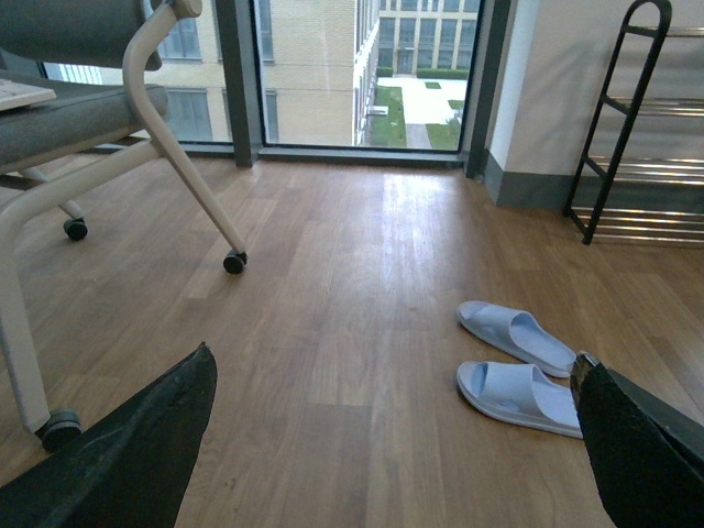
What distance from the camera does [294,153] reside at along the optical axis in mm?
1702

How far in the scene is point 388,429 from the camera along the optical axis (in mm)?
657

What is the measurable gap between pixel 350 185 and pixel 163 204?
595 millimetres

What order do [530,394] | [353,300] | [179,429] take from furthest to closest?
[353,300] → [530,394] → [179,429]

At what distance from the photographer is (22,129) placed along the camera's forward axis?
0.577m

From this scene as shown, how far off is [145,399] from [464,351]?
770mm

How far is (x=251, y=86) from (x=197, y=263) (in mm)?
826

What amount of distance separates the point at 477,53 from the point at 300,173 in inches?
28.42

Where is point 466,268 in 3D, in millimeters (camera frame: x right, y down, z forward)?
(275, -3, 1046)

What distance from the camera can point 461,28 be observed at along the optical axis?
1522mm

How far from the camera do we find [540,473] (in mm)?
597

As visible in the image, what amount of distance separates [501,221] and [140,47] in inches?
38.84

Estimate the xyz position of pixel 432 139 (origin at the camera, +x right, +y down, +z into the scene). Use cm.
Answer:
(32.1, -51.7, 172.8)

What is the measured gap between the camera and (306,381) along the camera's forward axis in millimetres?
740

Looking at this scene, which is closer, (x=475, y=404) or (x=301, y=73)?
(x=475, y=404)

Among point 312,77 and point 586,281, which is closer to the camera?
point 586,281

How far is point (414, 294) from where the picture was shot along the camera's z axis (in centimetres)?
95.4

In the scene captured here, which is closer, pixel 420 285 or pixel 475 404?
pixel 475 404

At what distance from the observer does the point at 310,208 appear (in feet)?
4.336

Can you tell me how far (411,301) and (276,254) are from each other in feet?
1.210

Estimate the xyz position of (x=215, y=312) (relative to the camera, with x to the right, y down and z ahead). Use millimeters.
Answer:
(-278, 87, 895)

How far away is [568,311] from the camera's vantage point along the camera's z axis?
913 millimetres

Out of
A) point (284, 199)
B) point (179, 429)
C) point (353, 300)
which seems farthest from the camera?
point (284, 199)
